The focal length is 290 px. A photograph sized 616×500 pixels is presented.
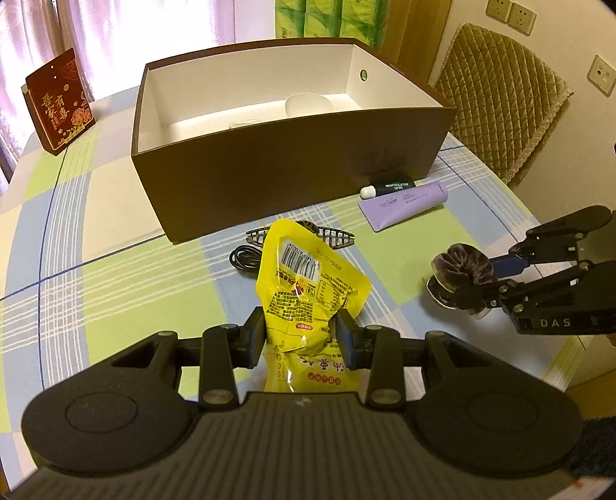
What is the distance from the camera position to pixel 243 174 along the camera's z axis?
24.5cm

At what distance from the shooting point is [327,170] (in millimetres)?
283

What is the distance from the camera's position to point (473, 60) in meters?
0.64

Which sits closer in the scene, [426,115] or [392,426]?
[392,426]

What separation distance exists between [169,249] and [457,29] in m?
1.01

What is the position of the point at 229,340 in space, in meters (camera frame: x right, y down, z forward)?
(-0.027, 0.036, 0.102)

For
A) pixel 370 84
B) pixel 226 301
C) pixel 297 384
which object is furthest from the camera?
pixel 370 84

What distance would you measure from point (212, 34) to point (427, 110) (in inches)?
53.00

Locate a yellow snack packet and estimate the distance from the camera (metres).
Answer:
[303,284], 0.156 metres

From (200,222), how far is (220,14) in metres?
1.34

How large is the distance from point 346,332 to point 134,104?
0.57 meters

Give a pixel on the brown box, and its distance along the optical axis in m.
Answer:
[269, 169], 0.252 m

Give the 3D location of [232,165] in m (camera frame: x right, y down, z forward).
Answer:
(-0.059, -0.067, 0.231)

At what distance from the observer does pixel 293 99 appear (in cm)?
39.4

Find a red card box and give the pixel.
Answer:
(59, 102)

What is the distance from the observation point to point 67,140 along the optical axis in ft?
1.19

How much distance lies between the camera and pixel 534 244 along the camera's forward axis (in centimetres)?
18.1

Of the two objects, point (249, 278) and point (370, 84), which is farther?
point (370, 84)

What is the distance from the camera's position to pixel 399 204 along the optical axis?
1.024 feet

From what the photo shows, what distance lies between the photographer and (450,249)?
0.21 m
